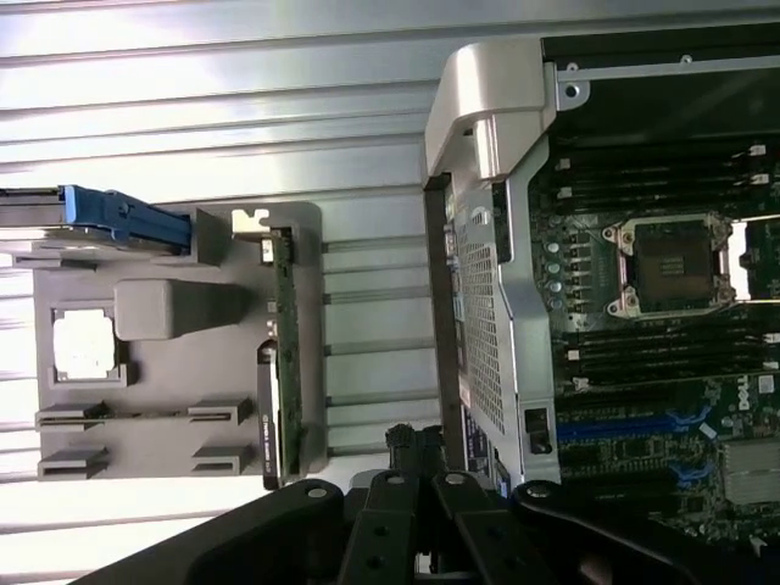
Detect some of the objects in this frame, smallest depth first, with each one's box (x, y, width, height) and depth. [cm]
black RAM slot: [552, 155, 221, 31], 35.0 cm
black RAM slot: [561, 169, 199, 28], 35.2 cm
black RAM slot: [555, 136, 224, 33], 35.2 cm
black RAM slot: [557, 182, 208, 22], 35.2 cm
black RAM slot: [553, 185, 216, 29], 35.3 cm
green computer motherboard: [530, 136, 250, 410], 35.4 cm
metal CPU socket: [602, 213, 133, 106], 35.4 cm
black RAM slot: [567, 347, 197, 28], 35.5 cm
black RAM slot: [567, 321, 209, 25], 35.6 cm
black RAM slot: [566, 328, 198, 28], 35.6 cm
black RAM slot: [572, 340, 192, 24], 35.6 cm
black RAM slot: [587, 356, 176, 32], 35.6 cm
black RAM slot: [556, 385, 118, 28], 35.6 cm

